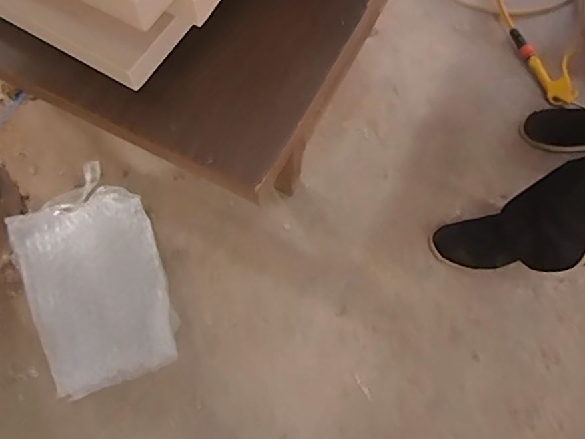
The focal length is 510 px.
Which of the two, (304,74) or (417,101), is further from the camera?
(417,101)

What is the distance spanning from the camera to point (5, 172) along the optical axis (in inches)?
39.89

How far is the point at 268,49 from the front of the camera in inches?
12.46

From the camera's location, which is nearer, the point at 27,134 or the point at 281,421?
the point at 281,421

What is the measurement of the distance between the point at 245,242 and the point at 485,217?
0.46 m

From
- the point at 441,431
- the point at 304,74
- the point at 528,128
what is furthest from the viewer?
the point at 528,128

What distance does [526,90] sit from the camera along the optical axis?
43.21 inches

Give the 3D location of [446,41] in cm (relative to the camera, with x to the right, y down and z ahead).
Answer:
(33.4, -38.7, 109.9)

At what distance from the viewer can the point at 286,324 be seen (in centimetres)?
94.6

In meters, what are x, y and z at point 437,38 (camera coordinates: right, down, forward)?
(0.313, -0.393, 1.095)

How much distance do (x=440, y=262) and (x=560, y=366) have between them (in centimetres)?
27.3

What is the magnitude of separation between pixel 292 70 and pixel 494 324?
75.6 cm

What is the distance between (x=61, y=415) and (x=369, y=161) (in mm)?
732

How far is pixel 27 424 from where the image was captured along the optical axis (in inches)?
34.12

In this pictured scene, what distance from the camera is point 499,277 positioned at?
94.6cm

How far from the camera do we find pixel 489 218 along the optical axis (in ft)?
3.12

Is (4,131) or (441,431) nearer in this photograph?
(441,431)

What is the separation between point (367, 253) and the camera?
0.99 meters

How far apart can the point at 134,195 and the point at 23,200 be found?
0.22 meters

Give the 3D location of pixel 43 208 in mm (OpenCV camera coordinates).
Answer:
(-460, -20, 938)

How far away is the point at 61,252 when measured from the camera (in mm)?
912

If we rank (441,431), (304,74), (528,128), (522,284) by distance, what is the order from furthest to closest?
(528,128), (522,284), (441,431), (304,74)

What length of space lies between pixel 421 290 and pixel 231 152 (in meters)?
0.72
